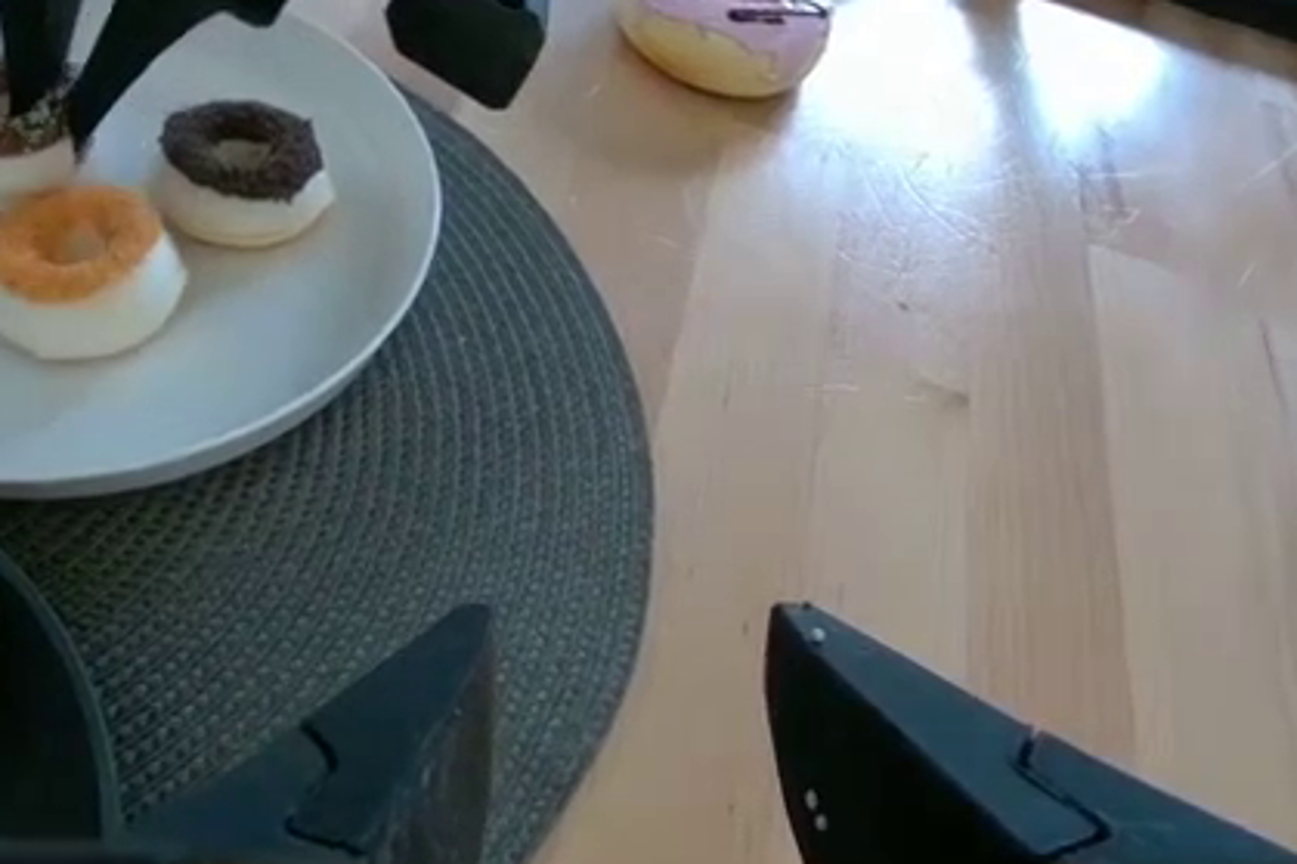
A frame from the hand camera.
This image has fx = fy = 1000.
Prompt: Width across the sprinkled chocolate donut at pixel (239, 147), please. A rough figure will do. Write numbers in words.
Response: forty-three millimetres

Prompt: The sprinkled chocolate donut at pixel (239, 147) or the pink donut at pixel (728, 4): which one is nearer the camera?
Response: the sprinkled chocolate donut

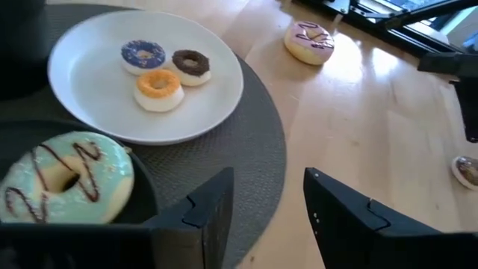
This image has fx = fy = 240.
Prompt: Width across the white donut at pixel (308, 39), please. A rough figure will do. Write numbers in words.
Response: seventy-eight millimetres

Prompt: The white plate at pixel (92, 82) or the black plate at pixel (24, 134): which one is nearer the camera?
Response: the black plate

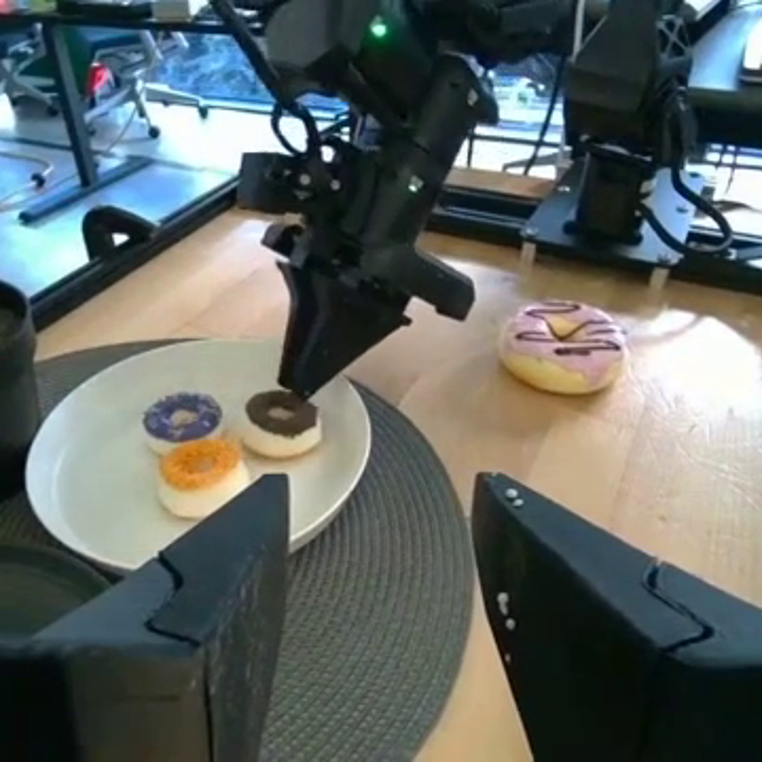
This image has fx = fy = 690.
Prompt: Width across the pink-and-chocolate donut at pixel (564, 341), please. A rough figure will do. Write numbers in words.
Response: seventy-nine millimetres

